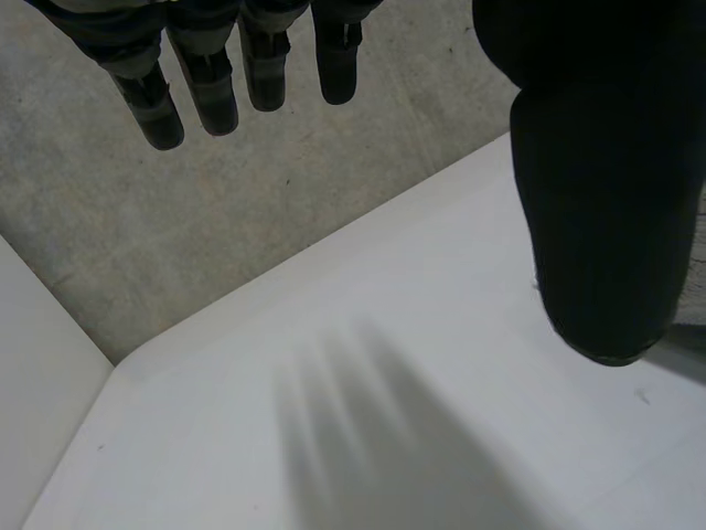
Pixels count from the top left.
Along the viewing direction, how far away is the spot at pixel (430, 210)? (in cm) 52.7 cm.
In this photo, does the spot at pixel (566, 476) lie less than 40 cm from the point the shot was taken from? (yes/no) Yes.
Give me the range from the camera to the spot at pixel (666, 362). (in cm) 18.8 cm.
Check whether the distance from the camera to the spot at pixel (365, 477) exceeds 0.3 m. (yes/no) No.
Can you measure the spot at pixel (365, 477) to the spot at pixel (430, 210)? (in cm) 36.9 cm.
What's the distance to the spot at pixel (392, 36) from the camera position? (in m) 0.612 m.
